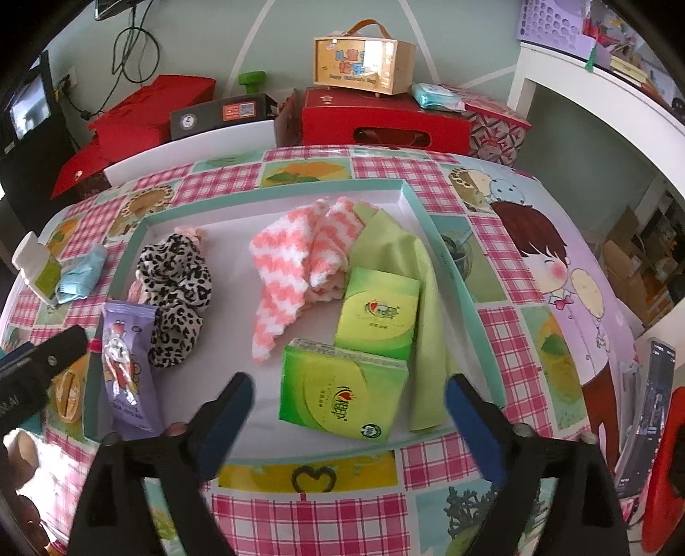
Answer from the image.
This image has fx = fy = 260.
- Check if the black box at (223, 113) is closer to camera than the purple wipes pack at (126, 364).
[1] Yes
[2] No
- 2
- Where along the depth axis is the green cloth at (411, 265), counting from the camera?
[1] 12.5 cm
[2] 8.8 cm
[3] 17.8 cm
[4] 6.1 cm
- 3
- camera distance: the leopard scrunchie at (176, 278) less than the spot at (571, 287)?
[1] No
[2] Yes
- 2
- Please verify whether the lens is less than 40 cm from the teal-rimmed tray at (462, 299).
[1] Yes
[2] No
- 1
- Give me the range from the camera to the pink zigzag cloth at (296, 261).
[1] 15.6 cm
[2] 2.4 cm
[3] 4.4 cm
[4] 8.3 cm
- 1
